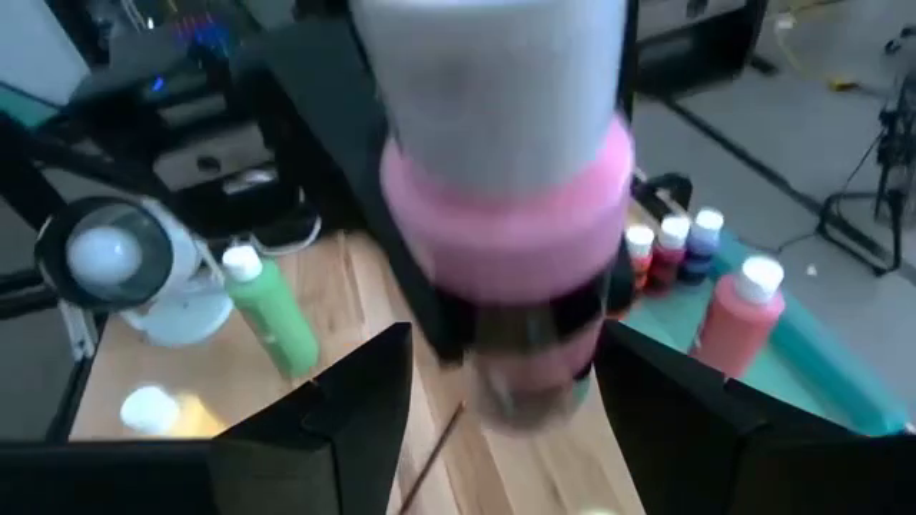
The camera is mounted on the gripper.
gap fingertips the pink bottle at (746, 308) (mm)	317
distance, fingertips to the cap at (762, 273) (mm)	313
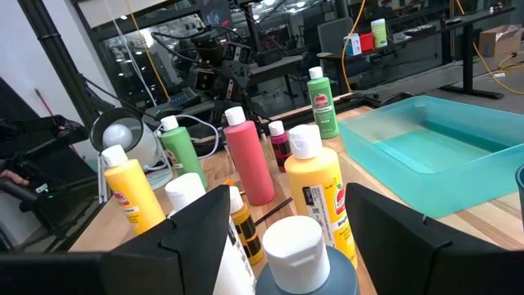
gap fingertips the red bottle at (279, 134) (mm)	394
distance, fingertips to the pink bottle at (244, 146) (mm)	298
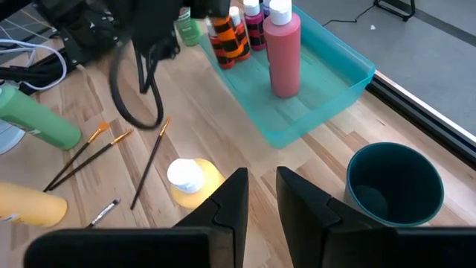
gap fingertips the red bottle at (225, 62) (mm)	392
distance, fingertips to the pink paint bottle at (253, 14) (mm)	387
